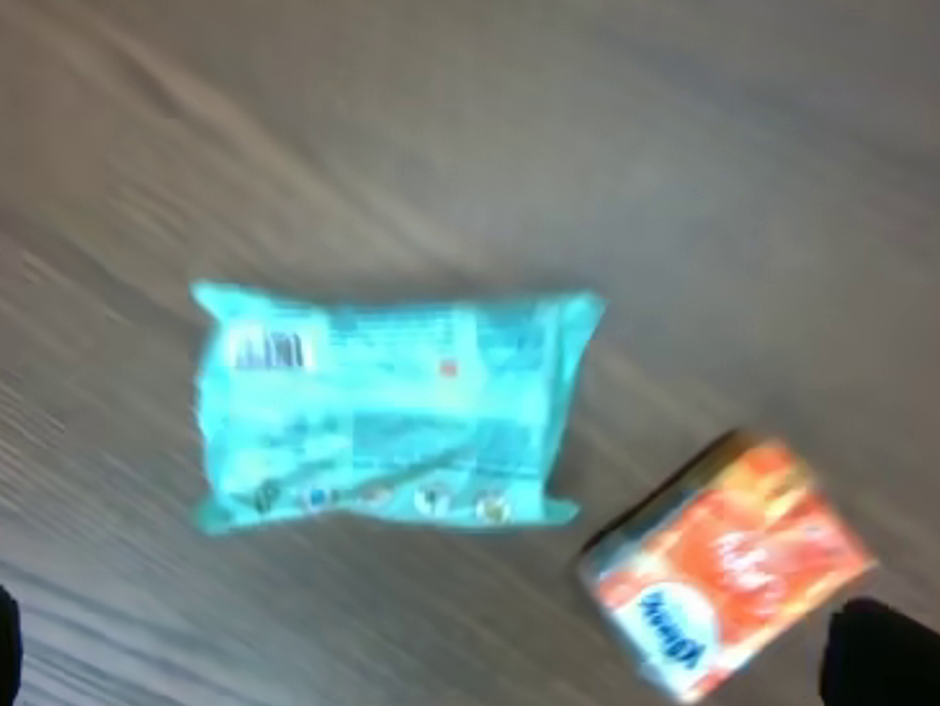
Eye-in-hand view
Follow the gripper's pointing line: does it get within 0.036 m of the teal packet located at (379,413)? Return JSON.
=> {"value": false}
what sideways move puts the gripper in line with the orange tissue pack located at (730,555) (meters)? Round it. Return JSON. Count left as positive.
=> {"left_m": -0.09}
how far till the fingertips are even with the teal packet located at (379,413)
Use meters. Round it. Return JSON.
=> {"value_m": 0.16}
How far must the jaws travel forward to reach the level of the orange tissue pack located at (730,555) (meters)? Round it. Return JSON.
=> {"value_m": 0.14}
